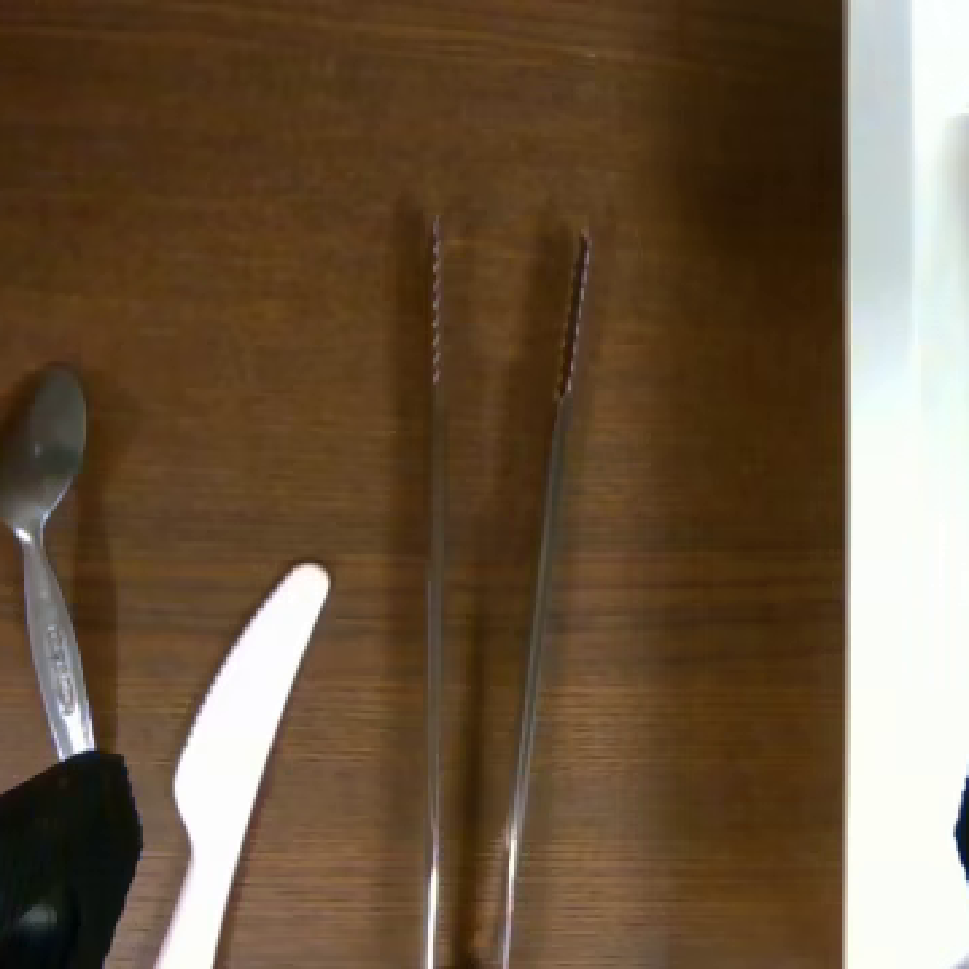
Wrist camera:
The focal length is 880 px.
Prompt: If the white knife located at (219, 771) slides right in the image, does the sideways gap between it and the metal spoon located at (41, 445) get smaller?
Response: No

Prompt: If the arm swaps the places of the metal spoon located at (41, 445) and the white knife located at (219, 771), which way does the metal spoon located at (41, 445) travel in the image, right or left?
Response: Right

